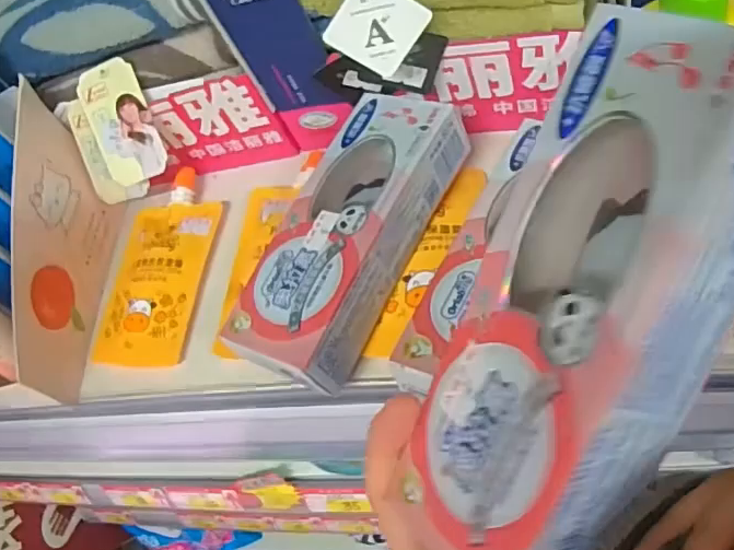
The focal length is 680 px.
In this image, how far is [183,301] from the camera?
393mm

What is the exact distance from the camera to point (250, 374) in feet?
1.187

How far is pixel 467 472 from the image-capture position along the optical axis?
0.551ft

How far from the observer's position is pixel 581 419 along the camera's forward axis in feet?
0.464

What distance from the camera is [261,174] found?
43.6 centimetres

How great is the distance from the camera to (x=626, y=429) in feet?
0.475

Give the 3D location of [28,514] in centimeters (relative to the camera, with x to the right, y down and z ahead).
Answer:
(-63.6, 38.7, 106.3)

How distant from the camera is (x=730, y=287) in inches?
5.52

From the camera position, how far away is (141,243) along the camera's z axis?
0.429 m

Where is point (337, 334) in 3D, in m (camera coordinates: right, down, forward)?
(-0.014, 0.027, 0.309)

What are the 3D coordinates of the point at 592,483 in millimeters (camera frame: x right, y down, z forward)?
(53, 49, 147)

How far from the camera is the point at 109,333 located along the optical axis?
405 millimetres
